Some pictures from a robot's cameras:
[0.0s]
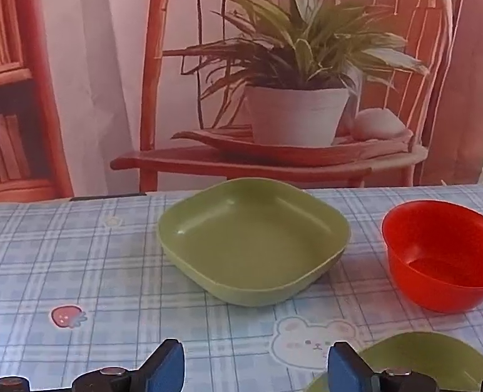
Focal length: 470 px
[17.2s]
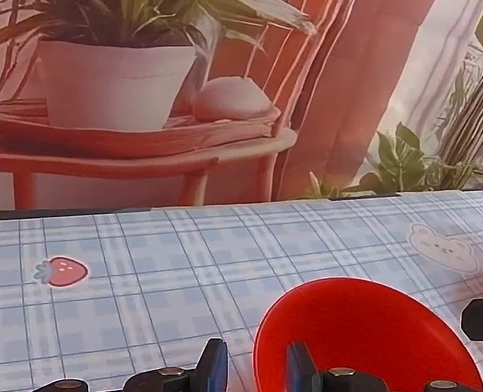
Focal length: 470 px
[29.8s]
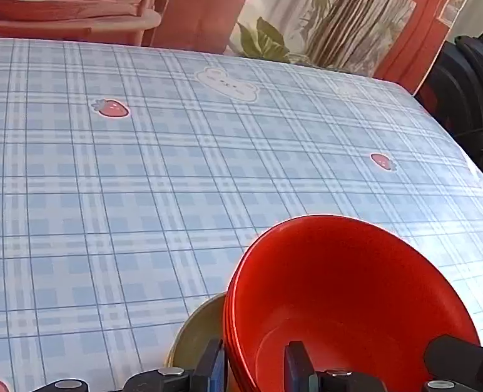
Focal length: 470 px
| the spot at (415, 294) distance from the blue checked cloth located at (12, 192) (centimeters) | 24.2 |
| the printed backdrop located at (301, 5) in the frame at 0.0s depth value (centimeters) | 53.7 |
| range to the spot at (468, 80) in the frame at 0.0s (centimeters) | 61.8 |
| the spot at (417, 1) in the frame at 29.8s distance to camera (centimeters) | 69.7 |
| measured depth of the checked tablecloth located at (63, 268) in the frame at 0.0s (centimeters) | 38.5 |
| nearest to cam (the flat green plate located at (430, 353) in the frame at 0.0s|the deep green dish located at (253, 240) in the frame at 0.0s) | flat green plate |
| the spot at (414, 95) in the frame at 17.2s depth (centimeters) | 55.5 |
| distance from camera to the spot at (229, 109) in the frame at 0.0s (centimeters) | 60.6 |
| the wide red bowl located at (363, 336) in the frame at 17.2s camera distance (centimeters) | 22.5 |
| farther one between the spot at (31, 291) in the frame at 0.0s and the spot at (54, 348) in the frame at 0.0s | spot at (31, 291) in the frame at 0.0s |
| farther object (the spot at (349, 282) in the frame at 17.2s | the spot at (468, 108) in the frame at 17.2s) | spot at (468, 108) in the frame at 17.2s |
